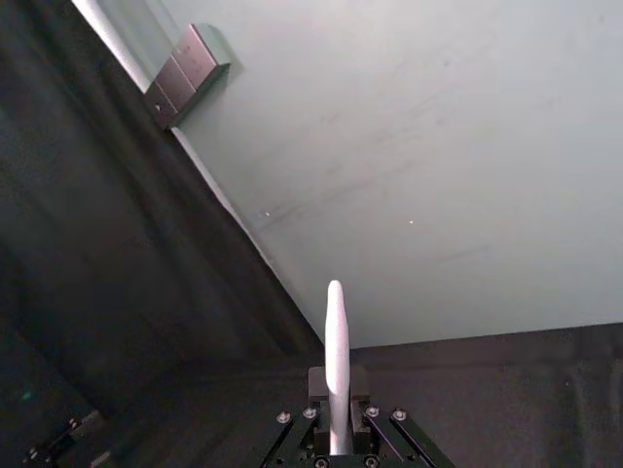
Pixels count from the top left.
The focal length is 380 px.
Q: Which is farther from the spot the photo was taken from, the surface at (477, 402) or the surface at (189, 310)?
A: The farther one is the surface at (189, 310).
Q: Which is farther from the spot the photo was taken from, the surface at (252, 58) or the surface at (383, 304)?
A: The farther one is the surface at (383, 304).
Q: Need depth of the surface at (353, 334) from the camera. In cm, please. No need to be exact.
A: Somewhere near 97 cm.
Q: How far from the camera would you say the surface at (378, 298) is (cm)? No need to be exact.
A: 86 cm, roughly.
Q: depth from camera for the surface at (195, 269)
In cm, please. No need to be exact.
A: The camera is 95 cm from the surface at (195, 269).
